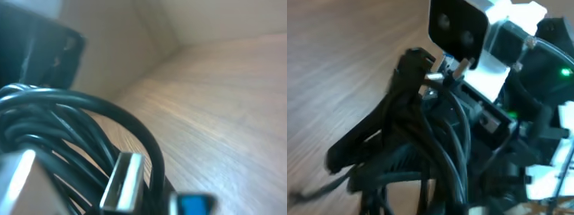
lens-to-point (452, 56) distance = 17 cm.
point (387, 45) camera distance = 48 cm.
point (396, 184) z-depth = 39 cm.
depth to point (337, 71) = 38 cm.
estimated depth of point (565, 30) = 19 cm.
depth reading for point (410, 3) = 58 cm.
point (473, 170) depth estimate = 18 cm.
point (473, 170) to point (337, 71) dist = 28 cm.
